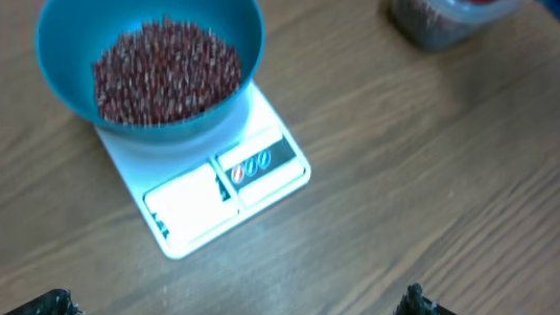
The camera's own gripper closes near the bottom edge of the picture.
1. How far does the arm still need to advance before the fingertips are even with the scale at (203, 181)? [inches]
around 8.0 inches
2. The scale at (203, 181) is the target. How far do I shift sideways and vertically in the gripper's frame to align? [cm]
left 3.3 centimeters, down 5.5 centimeters
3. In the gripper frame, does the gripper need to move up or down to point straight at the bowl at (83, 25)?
up
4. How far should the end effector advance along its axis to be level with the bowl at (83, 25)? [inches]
around 9.6 inches
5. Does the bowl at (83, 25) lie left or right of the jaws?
left
